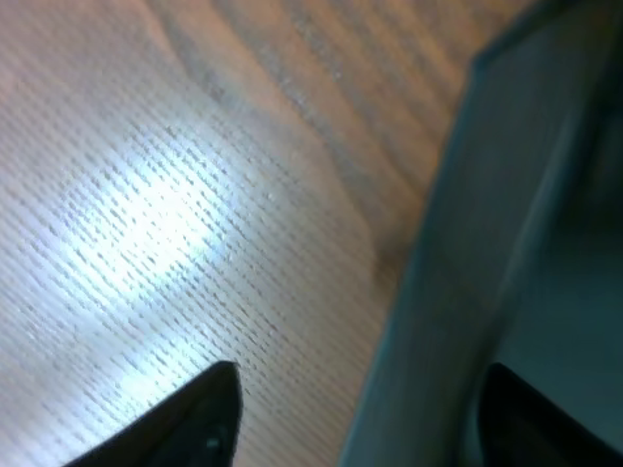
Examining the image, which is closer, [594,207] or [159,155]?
[594,207]

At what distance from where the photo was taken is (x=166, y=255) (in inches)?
6.19

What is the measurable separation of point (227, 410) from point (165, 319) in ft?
0.265

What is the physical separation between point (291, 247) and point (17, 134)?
0.333 feet

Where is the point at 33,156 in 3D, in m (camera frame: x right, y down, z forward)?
(-0.096, -0.027, 0.157)

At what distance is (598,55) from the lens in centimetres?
11.7

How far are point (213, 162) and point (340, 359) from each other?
0.082m

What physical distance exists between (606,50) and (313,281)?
0.117 meters

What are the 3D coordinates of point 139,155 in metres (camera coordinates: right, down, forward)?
(-0.058, -0.027, 0.151)

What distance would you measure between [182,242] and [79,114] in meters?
0.054

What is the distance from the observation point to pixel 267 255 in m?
0.151

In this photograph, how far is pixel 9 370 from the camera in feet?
0.587

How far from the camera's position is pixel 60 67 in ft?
0.487

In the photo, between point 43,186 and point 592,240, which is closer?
point 592,240

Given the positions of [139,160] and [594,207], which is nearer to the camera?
[594,207]

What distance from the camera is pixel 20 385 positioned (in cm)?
18.0

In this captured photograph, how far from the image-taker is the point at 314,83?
136 millimetres

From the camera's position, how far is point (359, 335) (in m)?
0.152

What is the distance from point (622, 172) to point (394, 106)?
0.251 feet

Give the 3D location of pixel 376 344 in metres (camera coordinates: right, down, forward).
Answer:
(0.024, 0.040, 0.152)

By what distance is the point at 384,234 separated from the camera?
0.143 m
